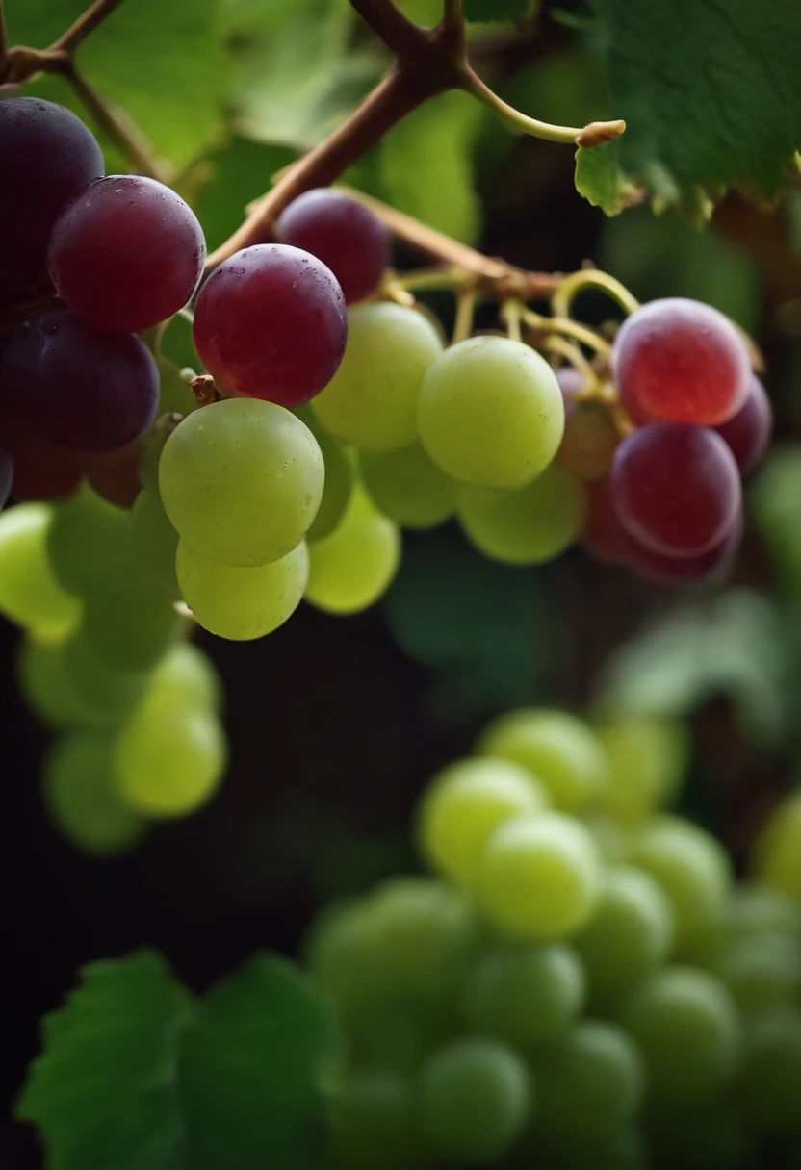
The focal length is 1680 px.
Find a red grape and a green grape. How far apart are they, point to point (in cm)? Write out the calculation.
Red grape: pixel (271, 324), depth ≈ 19.6 cm
Green grape: pixel (242, 481), depth ≈ 19.6 cm
Offset in the image plane ≈ 1.9 cm
Depth offset = 19.6 - 19.6 = 0.0 cm
Total distance = √(offset in the image plane² + depth offset²) = √(1.9² + 0.0²) = 1.9 cm
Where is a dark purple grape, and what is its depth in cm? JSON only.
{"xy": [126, 253], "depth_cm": 19.6}
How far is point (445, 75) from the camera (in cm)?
22.1
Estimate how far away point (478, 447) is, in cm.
22.3
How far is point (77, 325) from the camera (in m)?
0.21
